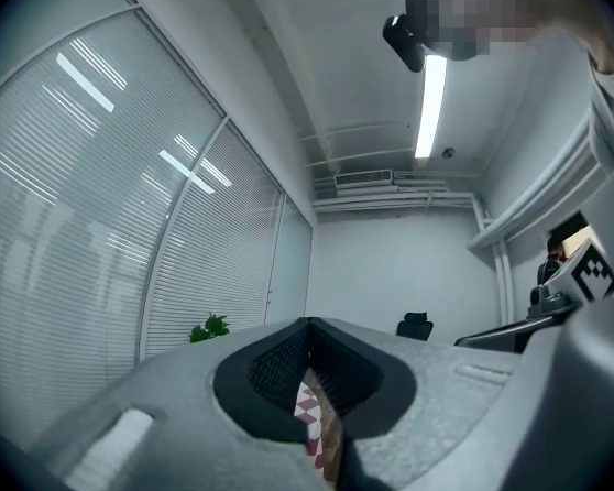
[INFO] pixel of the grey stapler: not in view
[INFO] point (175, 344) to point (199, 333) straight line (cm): 18.3
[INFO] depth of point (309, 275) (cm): 271.2
